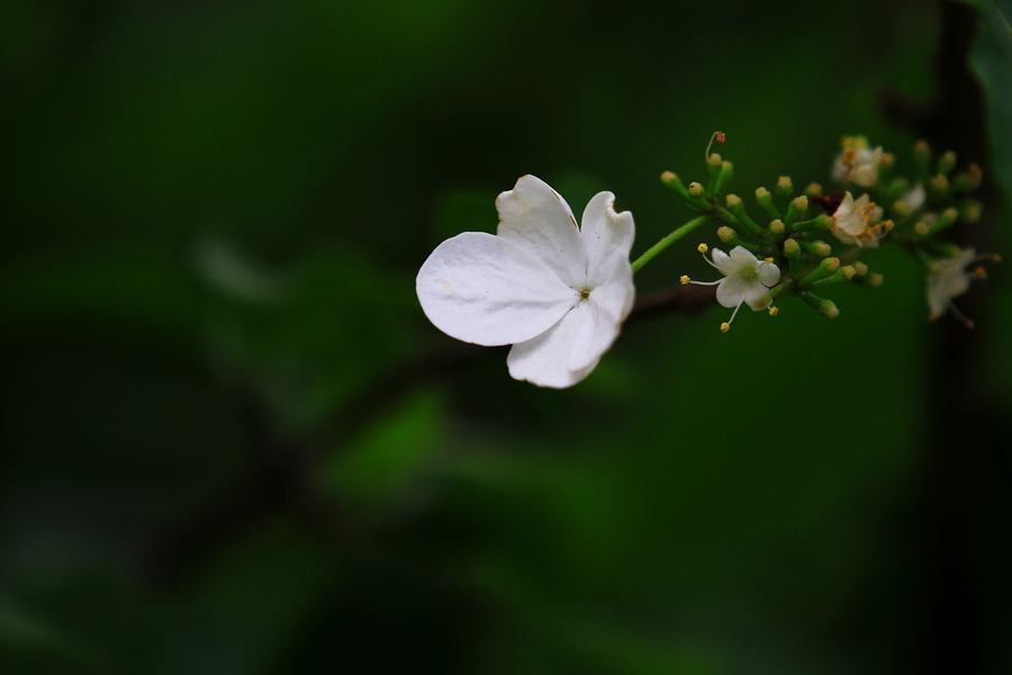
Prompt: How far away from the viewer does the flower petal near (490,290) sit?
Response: I'd say 167 millimeters.

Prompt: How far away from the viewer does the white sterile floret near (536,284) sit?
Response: I'd say 169 millimeters.

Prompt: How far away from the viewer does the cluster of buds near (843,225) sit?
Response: I'd say 163 millimeters.

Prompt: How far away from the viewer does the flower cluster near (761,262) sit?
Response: I'd say 158 millimeters.

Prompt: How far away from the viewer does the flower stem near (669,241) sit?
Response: I'd say 159 millimeters.

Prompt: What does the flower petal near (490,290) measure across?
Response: 14 millimeters

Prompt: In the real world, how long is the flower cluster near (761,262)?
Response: Approximately 73 millimeters.

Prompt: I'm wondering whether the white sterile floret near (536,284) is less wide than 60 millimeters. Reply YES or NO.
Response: YES

